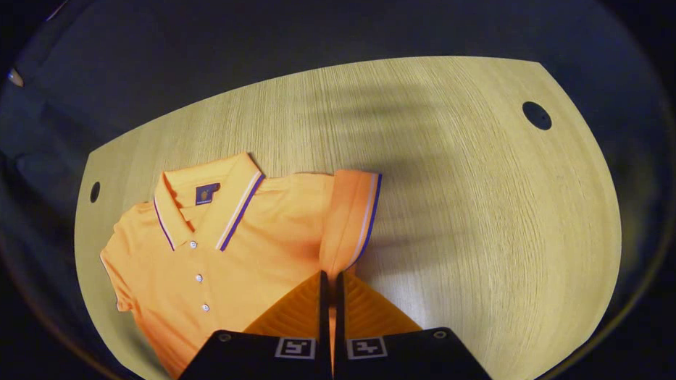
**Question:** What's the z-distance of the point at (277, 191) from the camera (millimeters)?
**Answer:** The point at (277, 191) sits about 230 mm away.

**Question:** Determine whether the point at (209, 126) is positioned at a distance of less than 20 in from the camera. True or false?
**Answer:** true

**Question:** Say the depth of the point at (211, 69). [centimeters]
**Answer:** Roughly 24.4 cm.

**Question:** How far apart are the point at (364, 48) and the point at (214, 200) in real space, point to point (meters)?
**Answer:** About 0.286 m.

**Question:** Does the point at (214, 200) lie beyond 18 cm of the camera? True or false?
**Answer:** true

